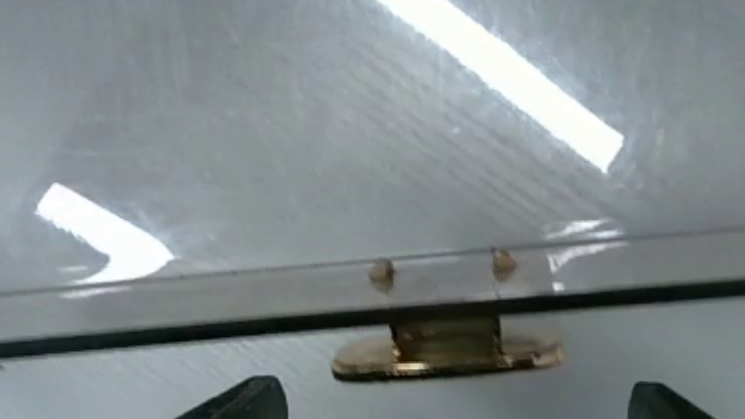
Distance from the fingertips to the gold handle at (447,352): 0.099 m.
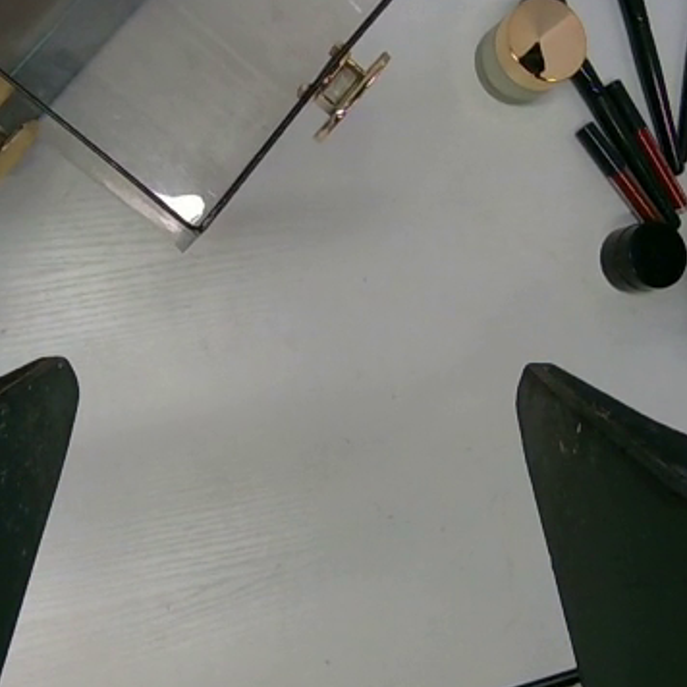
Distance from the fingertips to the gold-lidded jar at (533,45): 0.377 m.
